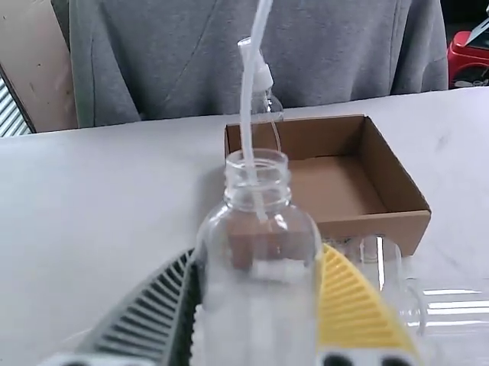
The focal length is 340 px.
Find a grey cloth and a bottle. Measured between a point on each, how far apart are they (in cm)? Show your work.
Grey cloth: pixel (151, 59), depth: about 53.4 cm
Bottle: pixel (255, 262), depth: about 10.2 cm
Difference in the image plane: about 26.3 cm
Depth difference = 53.4 - 10.2 = 43.2 cm
Total distance = sqrt(difference in the image plane^2 + depth difference^2) = sqrt(26.3^2 + 43.2^2) = 50.6 cm
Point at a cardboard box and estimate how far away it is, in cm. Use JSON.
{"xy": [350, 182], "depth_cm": 43.3}
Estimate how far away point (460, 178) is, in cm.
42.7
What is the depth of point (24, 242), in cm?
38.5
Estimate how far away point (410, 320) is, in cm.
29.1
